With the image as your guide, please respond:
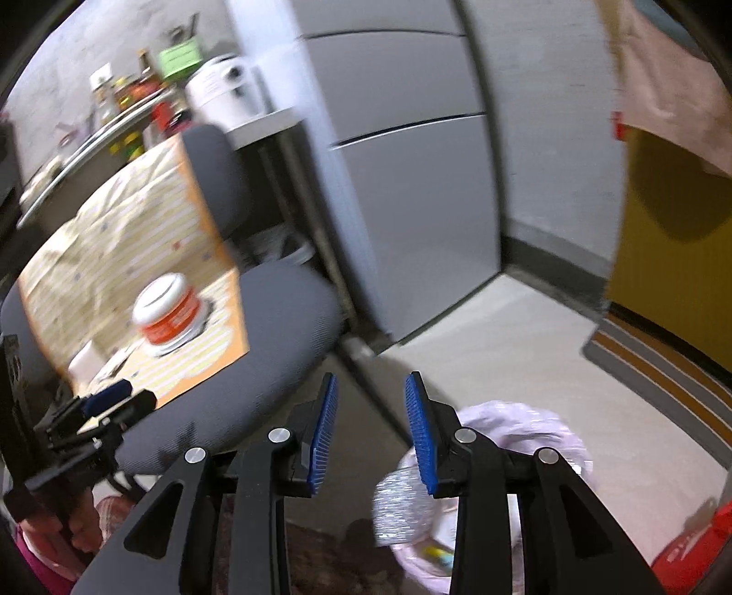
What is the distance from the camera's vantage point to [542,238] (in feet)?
2.713

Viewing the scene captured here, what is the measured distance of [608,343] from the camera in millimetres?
620

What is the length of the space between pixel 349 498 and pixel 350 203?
27.15 inches

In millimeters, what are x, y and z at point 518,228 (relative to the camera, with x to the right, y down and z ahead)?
(549, -307, 901)

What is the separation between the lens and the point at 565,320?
2.490 feet

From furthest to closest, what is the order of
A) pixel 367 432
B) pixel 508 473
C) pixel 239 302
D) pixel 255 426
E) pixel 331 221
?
pixel 331 221, pixel 367 432, pixel 239 302, pixel 255 426, pixel 508 473

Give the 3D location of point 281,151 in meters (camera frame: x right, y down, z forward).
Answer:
(-0.228, -0.416, 0.622)

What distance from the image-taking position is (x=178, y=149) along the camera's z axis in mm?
414

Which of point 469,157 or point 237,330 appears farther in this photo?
point 469,157

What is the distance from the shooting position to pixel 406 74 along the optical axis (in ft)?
1.606

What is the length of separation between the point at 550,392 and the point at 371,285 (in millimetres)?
580

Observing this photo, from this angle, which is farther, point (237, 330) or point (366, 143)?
point (366, 143)

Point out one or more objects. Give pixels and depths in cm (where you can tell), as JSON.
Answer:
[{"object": "tub", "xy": [166, 311], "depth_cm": 35.1}, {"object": "striped mat", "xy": [663, 365]}, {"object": "cluttered shelf", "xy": [114, 114]}, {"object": "grey cabinet", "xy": [411, 183], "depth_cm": 64.1}, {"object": "lilac trash bag", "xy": [525, 429], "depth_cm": 32.8}]

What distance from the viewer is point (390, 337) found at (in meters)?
0.886

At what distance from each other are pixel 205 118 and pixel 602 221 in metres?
1.223

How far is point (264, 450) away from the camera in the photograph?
0.069m

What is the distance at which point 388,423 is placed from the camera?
0.399m

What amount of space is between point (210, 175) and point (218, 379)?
419 mm
